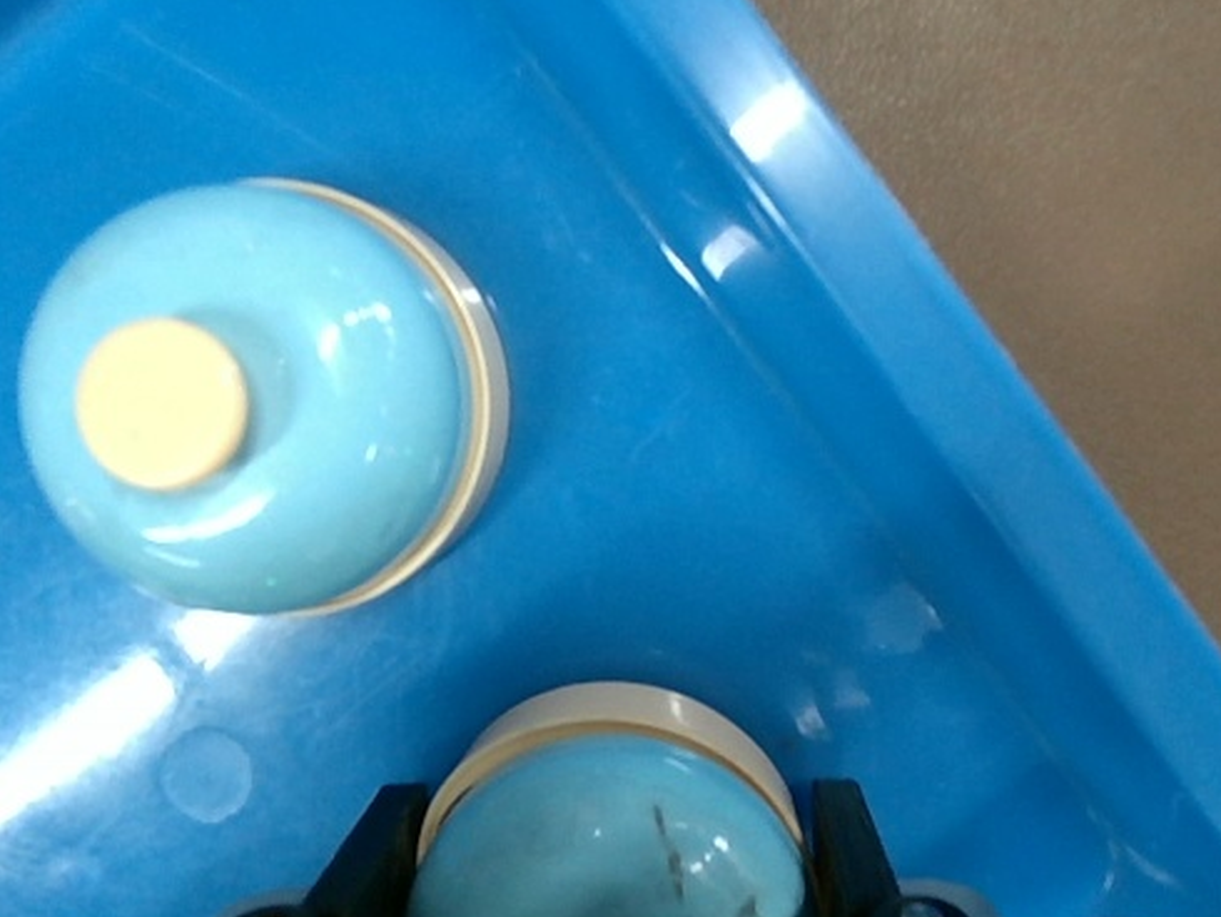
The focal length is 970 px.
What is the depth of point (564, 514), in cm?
15.4
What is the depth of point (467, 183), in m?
0.148
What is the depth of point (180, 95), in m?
0.146
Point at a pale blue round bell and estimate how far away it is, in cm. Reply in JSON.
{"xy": [621, 858], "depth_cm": 12.3}
